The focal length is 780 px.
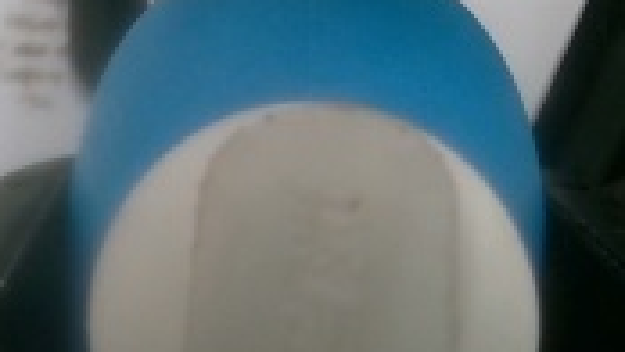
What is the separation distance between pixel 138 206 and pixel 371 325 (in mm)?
24

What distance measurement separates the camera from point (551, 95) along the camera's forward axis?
0.141 meters

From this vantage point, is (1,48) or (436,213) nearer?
(436,213)

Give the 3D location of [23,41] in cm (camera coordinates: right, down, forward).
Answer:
(-12.4, -5.8, 32.2)

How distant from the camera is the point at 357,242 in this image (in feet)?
0.230

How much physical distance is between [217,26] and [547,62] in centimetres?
28.4

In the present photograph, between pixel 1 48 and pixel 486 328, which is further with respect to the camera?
pixel 1 48

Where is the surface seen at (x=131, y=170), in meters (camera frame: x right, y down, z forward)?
(-0.018, -0.001, 0.074)

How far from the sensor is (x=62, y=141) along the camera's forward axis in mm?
325

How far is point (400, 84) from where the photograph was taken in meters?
0.077

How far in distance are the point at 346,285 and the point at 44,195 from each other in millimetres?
40

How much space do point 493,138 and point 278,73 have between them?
0.023 meters

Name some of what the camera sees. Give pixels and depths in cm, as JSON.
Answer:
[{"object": "cap", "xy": [314, 328], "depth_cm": 7.1}]

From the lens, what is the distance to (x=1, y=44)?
32.1cm

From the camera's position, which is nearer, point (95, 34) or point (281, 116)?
point (281, 116)

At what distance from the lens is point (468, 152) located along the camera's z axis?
0.076 metres

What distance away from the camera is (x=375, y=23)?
3.27 inches

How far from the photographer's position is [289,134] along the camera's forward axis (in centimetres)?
6.9
